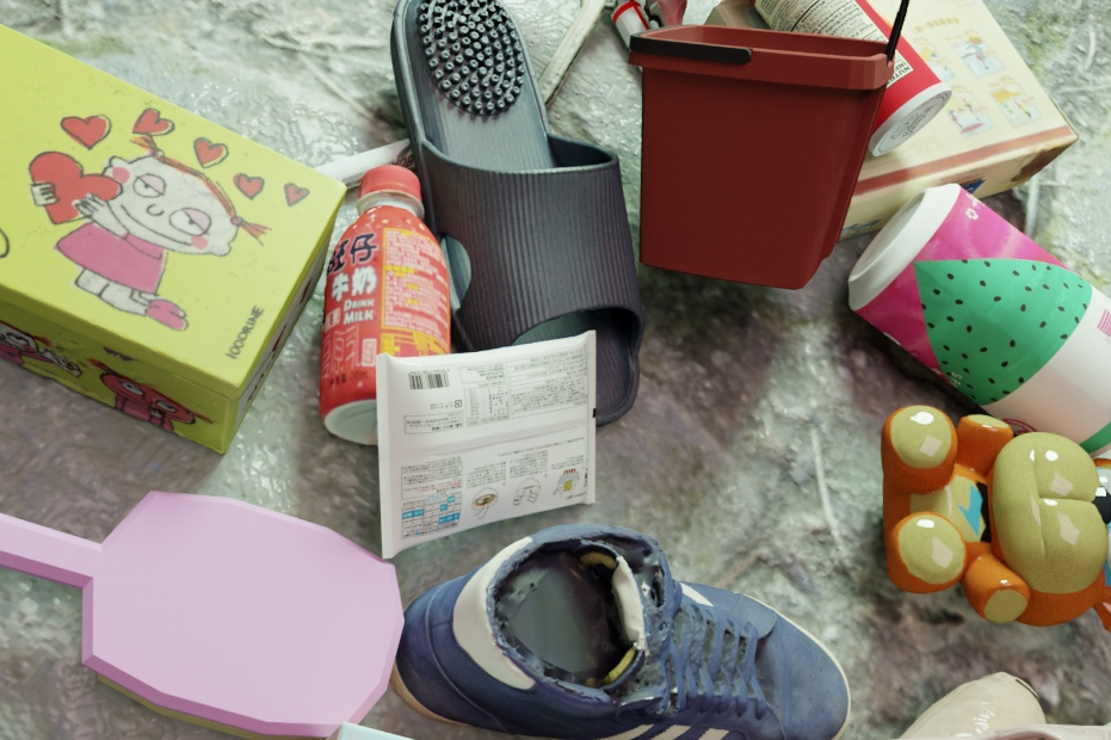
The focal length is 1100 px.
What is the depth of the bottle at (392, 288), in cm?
53.3
